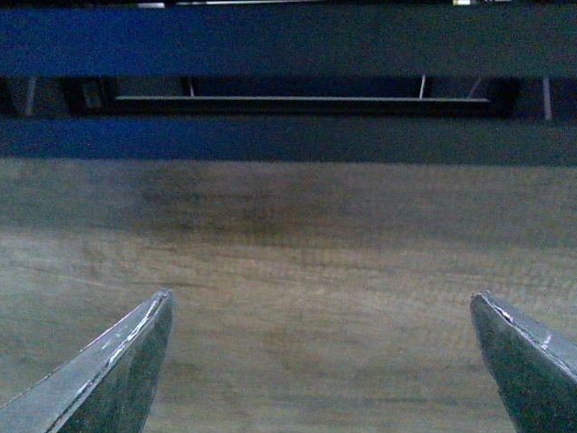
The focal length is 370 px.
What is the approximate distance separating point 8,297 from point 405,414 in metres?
0.326

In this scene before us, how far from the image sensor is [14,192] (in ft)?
0.739

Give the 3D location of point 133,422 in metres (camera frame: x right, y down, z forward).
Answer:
(-0.035, 0.046, 0.081)

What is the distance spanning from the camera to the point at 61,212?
229 millimetres

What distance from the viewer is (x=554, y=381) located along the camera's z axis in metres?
0.072

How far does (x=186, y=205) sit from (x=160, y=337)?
0.457 ft

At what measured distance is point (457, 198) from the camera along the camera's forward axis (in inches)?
8.18

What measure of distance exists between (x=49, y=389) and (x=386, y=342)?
0.238 metres

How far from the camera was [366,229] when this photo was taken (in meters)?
0.221

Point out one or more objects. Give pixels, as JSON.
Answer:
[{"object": "dark crossbar", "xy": [291, 43]}]

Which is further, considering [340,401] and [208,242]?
[340,401]

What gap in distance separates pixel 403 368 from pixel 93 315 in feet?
0.777

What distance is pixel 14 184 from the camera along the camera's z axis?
223 millimetres

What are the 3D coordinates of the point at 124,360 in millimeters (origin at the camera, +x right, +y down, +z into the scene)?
(-34, 30, 75)

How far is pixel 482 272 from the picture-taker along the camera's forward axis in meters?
0.231

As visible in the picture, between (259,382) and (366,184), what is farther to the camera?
(259,382)

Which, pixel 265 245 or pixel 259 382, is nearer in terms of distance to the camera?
pixel 265 245

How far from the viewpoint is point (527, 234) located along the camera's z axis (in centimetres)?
21.6
